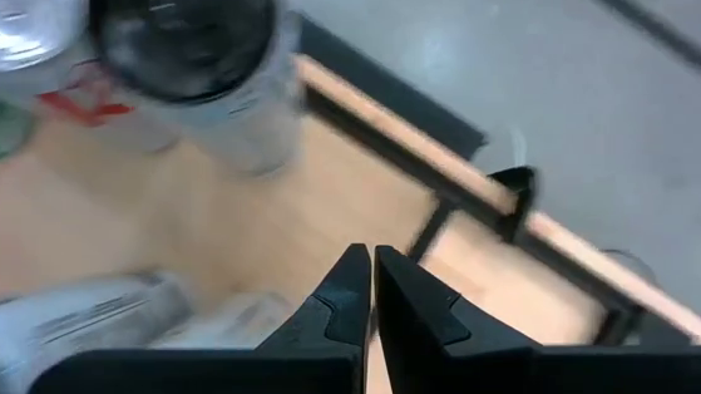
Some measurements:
does the camera sit more than 2 meters from the point at (675, 192)
(Y/N) Answer: N
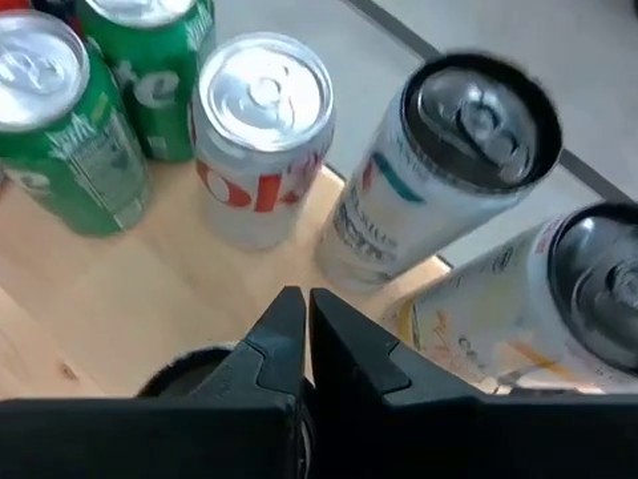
does the camera sit more than 0.25 meters from the point at (400, 206)
(Y/N) Answer: N
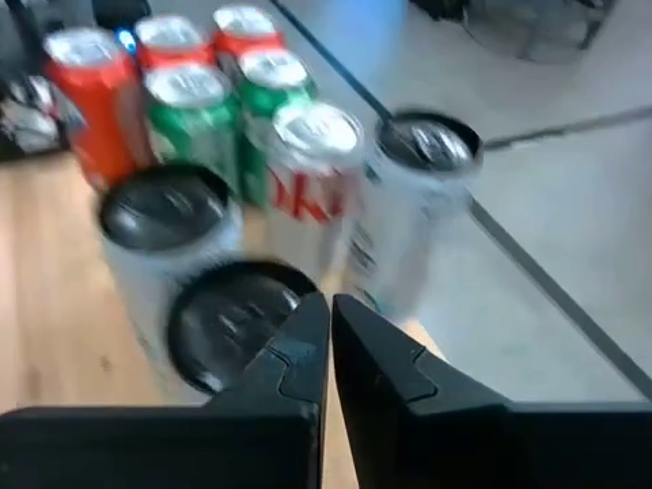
does the camera sit more than 0.2 meters from the point at (231, 144)
(Y/N) Answer: Y
